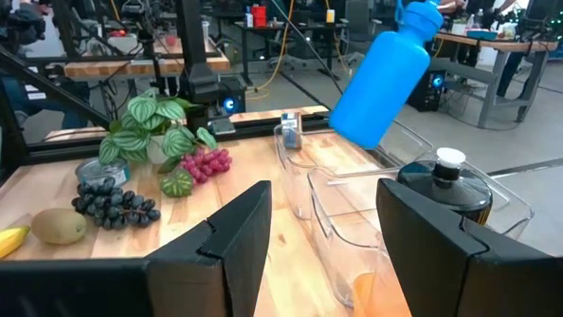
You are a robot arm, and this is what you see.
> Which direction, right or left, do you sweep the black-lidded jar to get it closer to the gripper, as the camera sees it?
left
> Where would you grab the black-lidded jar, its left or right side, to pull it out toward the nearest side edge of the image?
right
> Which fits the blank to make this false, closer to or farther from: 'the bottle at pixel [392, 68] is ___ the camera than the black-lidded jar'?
closer to
